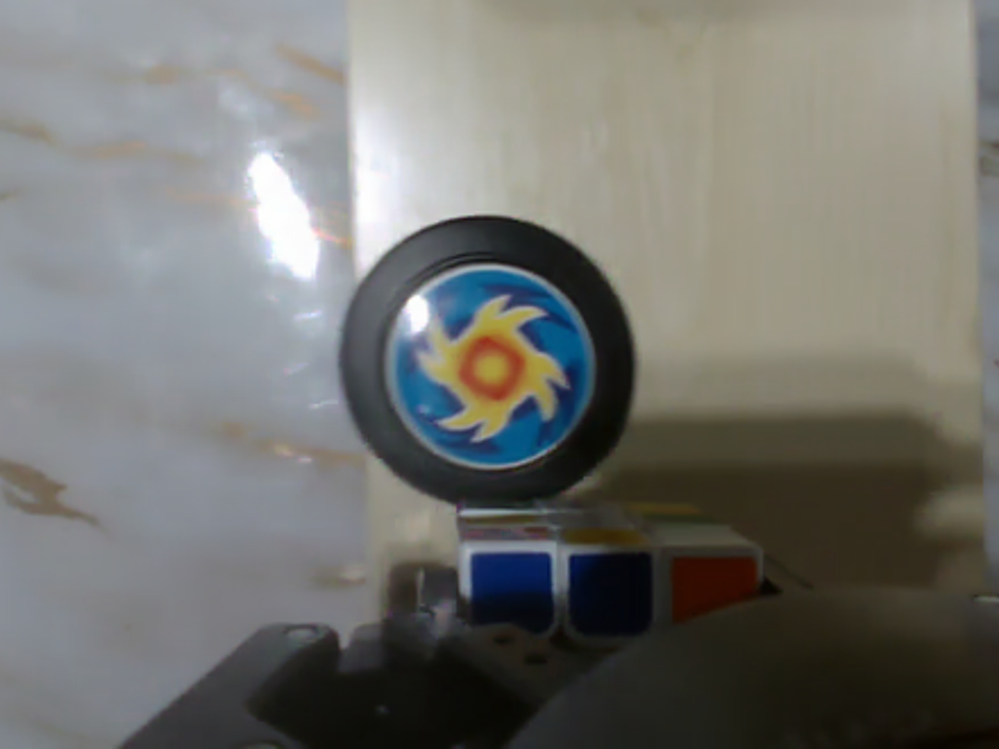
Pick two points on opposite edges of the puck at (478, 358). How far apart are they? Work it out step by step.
Real size ≈ 7.2 cm
Endpoints: (341, 358), (632, 358)
Size in pixels = 632 - 341 = 291 px
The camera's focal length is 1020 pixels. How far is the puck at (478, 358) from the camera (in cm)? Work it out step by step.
Distance from the camera = focal length · real size / size in pixels = 1020 · 7.2 / 291 = 25.2 cm
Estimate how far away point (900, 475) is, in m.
0.282
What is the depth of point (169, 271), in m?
0.408
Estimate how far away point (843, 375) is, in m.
0.281
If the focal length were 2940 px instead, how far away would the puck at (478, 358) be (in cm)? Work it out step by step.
Distance from the camera = focal length · real size / size in pixels = 2940 · 7.2 / 291 = 72.7 cm
